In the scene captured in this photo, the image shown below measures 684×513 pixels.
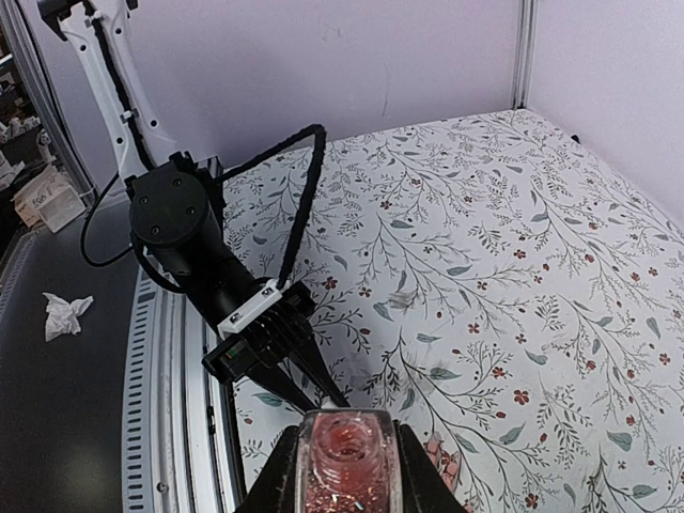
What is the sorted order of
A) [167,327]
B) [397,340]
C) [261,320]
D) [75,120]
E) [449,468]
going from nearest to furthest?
[261,320]
[449,468]
[397,340]
[167,327]
[75,120]

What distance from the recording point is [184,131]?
2.178 feet

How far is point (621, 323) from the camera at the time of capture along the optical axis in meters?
0.34

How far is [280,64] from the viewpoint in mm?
626

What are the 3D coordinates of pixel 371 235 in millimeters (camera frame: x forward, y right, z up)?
(495, 38, 26)

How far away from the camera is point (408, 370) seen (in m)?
0.35

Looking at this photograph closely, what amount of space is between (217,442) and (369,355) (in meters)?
0.18

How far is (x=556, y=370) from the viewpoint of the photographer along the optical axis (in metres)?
0.32

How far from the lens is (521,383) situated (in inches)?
12.63

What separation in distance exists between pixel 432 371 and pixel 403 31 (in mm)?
635

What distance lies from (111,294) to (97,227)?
21.3 cm

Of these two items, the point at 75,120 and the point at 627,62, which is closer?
the point at 627,62

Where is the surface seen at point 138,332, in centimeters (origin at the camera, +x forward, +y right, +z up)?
(41.5, -26.6, -10.2)

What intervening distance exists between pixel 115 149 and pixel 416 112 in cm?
66.1

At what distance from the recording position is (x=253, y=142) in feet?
2.38

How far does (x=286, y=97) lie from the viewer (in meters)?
0.68

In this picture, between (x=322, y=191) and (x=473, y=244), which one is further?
(x=322, y=191)

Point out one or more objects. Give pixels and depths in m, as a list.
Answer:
- open polish bottle [347,454]: 0.068 m
